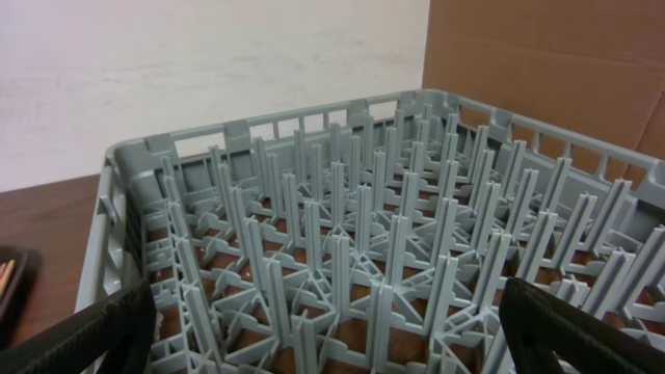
[request] Camera-to-spot at column 393, row 327 range? I need it in cm. Format: JSON
[reply] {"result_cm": 27.2}
[request] Give the depth of the spot at column 325, row 264 relative to the camera. I need it in cm. Format: JSON
[reply] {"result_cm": 32.3}
[request] Let me know the depth of the spot at column 53, row 198. I need it in cm. Format: JSON
[reply] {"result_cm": 47.4}
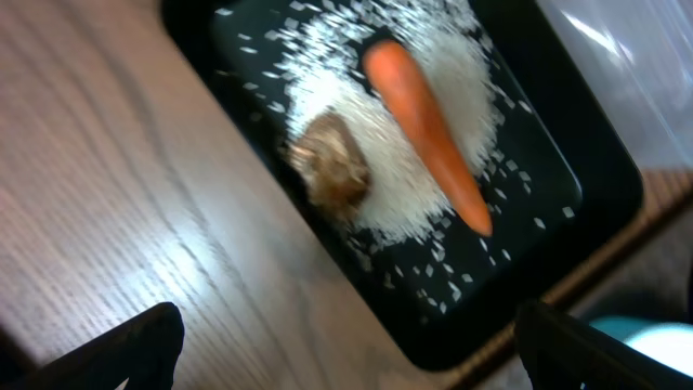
[request] Camera-to-spot at column 204, row 91 range? I need it in cm. Format: JSON
[reply] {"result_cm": 22.0}
[request] Give the depth of the spot at column 68, row 321 relative to the camera. I need it in cm. Format: JSON
[reply] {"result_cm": 21.6}
[request] Let me know the depth of the spot at column 303, row 68. I need it in cm. Format: JSON
[reply] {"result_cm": 22.6}
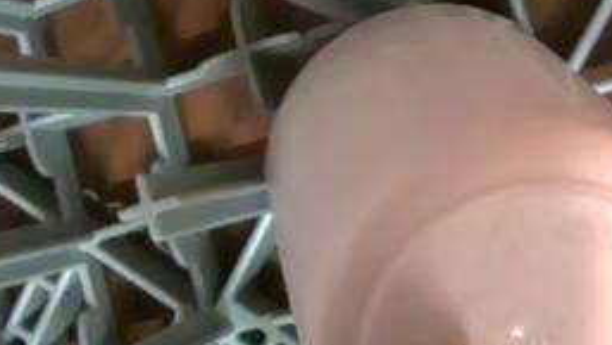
[request] Camera-to-spot at column 579, row 267 range? I need it in cm. Format: JSON
[reply] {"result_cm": 10.0}
[request] Give the depth of the spot at column 229, row 296 relative to the camera. I need it in cm. Format: JSON
[reply] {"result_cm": 22.9}
[request] Let me know the depth of the spot at column 575, row 231. I need it in cm. Format: JSON
[reply] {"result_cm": 9.9}
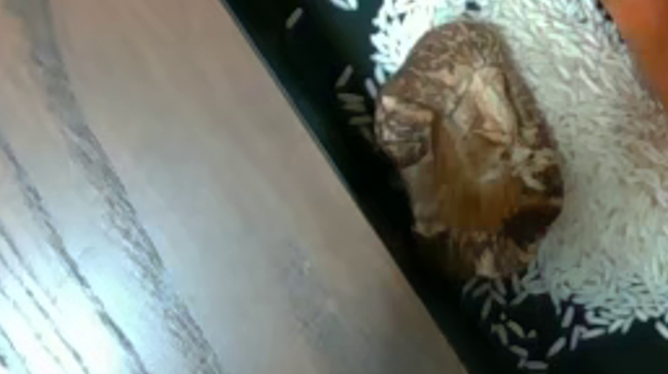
[request] Camera-to-spot at column 375, row 61 range? I need it in cm. Format: JSON
[reply] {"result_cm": 22.8}
[request] Give the depth of the spot at column 661, row 37 relative to the camera. I need it in cm. Format: JSON
[reply] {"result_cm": 20.5}
[request] Let me know the depth of the spot at column 635, row 16. I need it in cm. Format: JSON
[reply] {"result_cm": 20.7}
